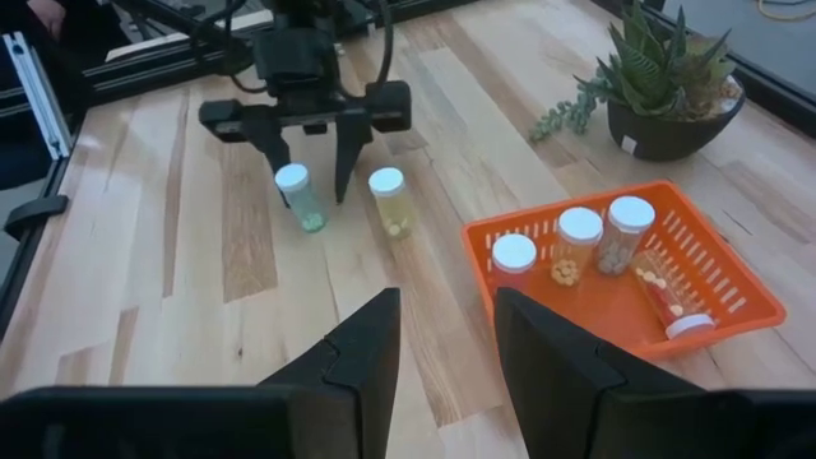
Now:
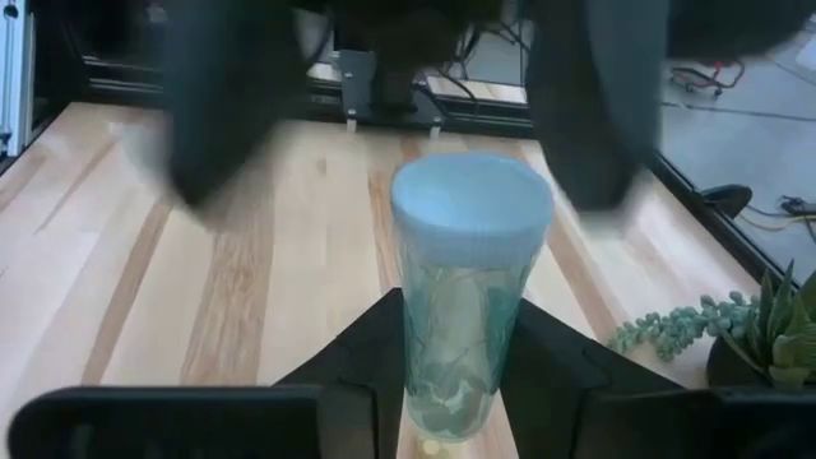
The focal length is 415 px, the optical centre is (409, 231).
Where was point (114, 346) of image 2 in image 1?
[175, 240]
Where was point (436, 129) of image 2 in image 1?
[371, 26]
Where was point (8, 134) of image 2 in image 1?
[57, 142]
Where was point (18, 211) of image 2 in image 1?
[86, 187]
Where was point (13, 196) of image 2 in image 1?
[79, 180]
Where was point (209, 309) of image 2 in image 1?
[228, 203]
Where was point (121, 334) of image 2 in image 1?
[177, 233]
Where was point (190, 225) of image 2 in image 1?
[200, 159]
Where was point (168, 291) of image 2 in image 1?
[199, 201]
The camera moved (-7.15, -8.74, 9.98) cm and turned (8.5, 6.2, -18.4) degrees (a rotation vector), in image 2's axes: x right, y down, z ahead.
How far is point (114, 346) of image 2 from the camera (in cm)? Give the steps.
In image 1: (175, 240)
Lens distortion: small
With the camera's turn undone = (175, 240) rotated by (-8.5, -6.2, 18.4) degrees = (112, 216)
Parallax in y = 216 − 346 = -130 px
Pixels from centre = 216 − 231 = -15 px
Depth = (focal length × move down − pixels from centre × move ahead) / parallax = (415 × (-8.74) − (-15) × 9.98) / (-130) = (-3627.1 − (-149.7)) / (-130) = -3477.4 / (-130) = 26.7 cm
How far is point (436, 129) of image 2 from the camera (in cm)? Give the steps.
In image 1: (371, 26)
Lens distortion: small
With the camera's turn undone = (371, 26) rotated by (-8.5, -6.2, 18.4) degrees = (384, 88)
Parallax in x = 384 − 436 = -52 px
Pixels from centre = 384 − 409 = -25 px
Depth = (focal length × move right − pixels from centre × move ahead) / parallax = (415 × (-7.15) − (-25) × 9.98) / (-52) = (-2967.25 − (-249.5)) / (-52) = -2717.75 / (-52) = 52.3 cm
